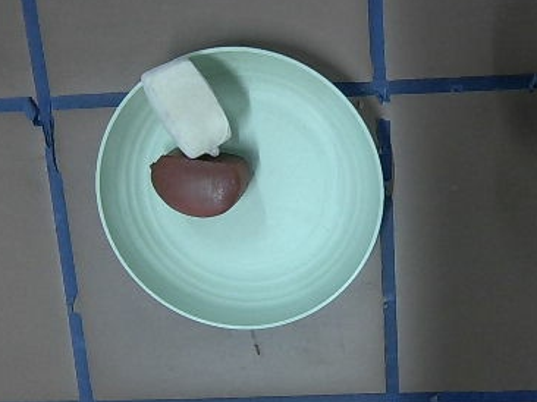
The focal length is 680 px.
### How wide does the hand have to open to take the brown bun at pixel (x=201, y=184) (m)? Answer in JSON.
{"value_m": 0.038}

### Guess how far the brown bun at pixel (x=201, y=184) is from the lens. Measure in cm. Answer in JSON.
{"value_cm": 45.2}

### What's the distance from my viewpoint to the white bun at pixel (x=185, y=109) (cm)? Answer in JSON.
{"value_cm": 43.8}

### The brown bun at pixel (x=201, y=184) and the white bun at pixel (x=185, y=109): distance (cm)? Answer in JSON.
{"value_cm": 5.0}

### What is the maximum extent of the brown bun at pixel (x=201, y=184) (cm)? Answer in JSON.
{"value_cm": 6.2}

